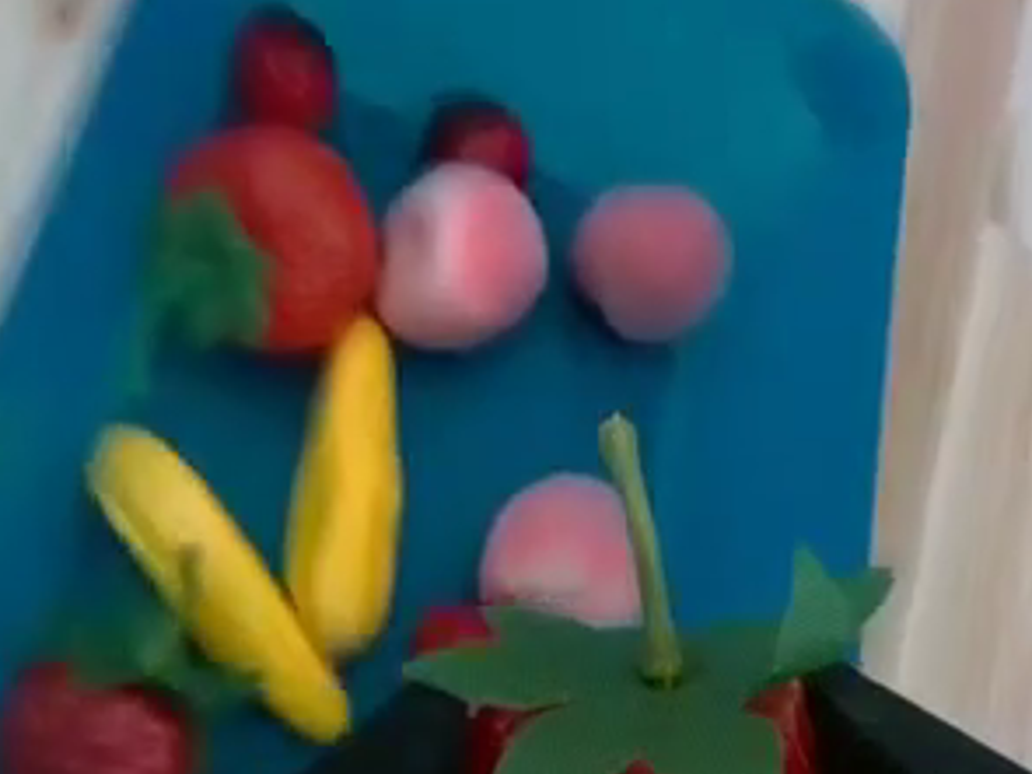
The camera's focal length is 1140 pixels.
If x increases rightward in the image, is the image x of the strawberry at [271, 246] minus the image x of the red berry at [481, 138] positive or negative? negative
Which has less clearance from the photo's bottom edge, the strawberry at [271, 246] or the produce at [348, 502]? the produce
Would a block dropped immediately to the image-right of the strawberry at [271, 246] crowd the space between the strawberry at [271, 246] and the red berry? yes
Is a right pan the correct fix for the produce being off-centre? no
